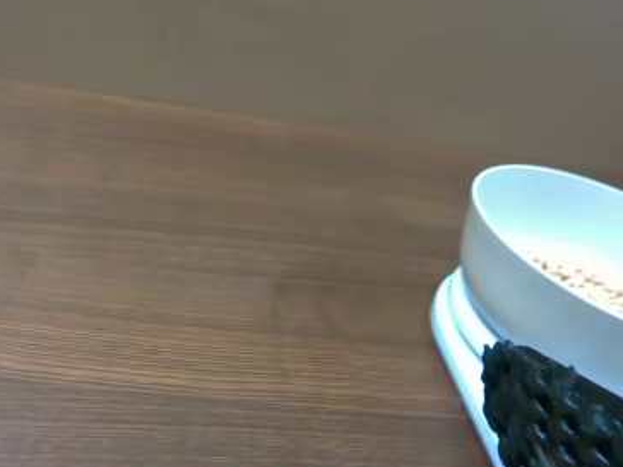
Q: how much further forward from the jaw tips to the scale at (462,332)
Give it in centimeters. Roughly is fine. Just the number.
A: 19
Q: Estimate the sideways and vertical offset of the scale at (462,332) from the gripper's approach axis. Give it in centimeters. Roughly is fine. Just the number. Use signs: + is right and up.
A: 14, -16
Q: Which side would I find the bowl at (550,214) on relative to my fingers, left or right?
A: right
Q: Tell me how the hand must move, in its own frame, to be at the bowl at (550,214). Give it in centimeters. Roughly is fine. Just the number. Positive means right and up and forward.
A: 22, -13, 27
